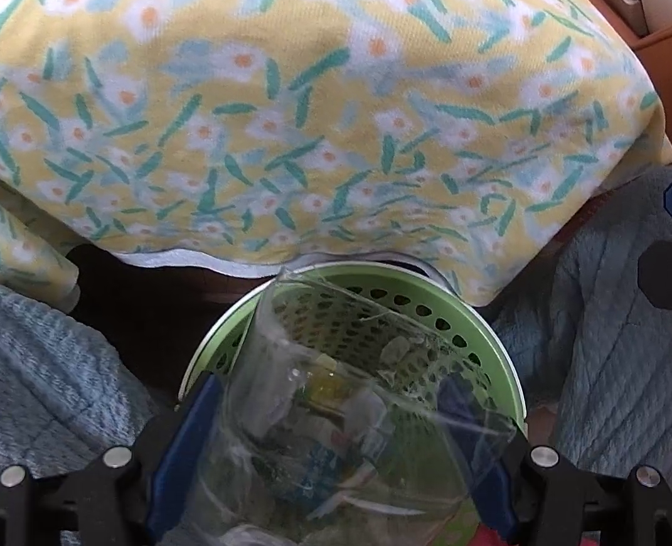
Determine whether the point at (204, 422) is positioned farther from the camera than the point at (552, 328). Return JSON.
=> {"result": false}
Find out if the point at (562, 157) is farther than 0.3 m from the camera
Return JSON.
=> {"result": false}
Is the point at (66, 210) farther from the camera than the point at (101, 450), or is it the other way around? Return JSON.
=> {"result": "point at (66, 210)"}
How far does the point at (66, 210) sit from the point at (552, 328), in m? Return JSON.
=> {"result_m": 0.322}
